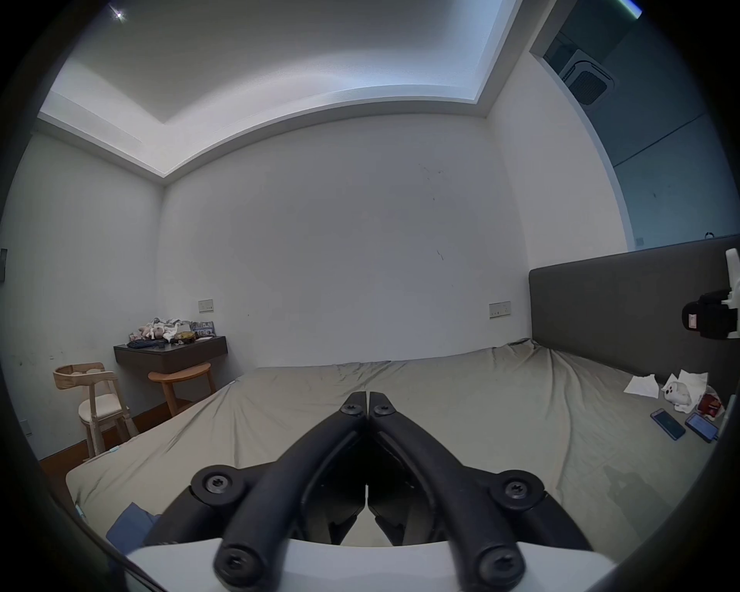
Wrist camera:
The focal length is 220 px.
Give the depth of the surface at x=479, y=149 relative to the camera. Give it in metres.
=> It's about 1.315 m away.
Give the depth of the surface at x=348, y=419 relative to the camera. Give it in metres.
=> Roughly 0.080 m.
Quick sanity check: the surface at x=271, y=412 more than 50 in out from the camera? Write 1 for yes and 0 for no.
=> 0
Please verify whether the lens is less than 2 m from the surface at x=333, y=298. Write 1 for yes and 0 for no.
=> 1
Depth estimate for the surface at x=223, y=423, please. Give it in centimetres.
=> Close to 63.7 cm.
